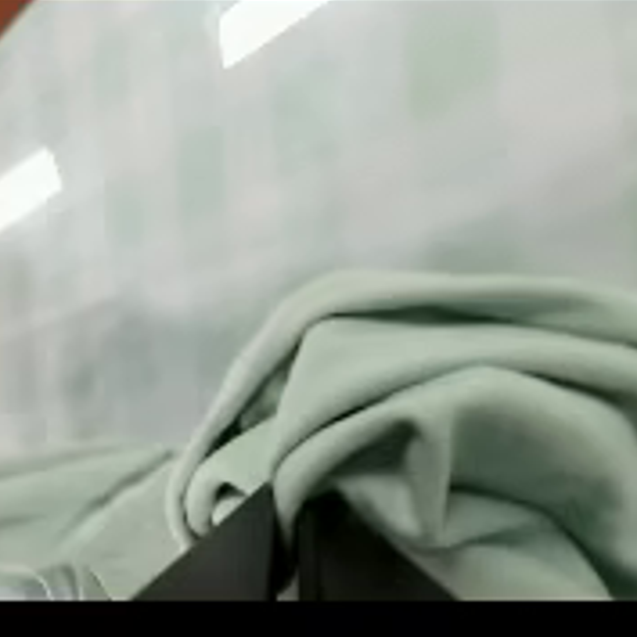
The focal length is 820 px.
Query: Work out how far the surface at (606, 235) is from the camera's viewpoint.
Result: I'd say 26.1 centimeters.
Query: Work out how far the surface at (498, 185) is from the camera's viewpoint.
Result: About 29.1 centimeters from the camera.
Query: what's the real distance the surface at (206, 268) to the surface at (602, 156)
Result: 21.9 centimeters or so.
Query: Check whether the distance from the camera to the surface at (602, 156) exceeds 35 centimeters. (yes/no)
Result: no
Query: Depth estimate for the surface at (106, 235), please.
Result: That's 50.2 centimeters.
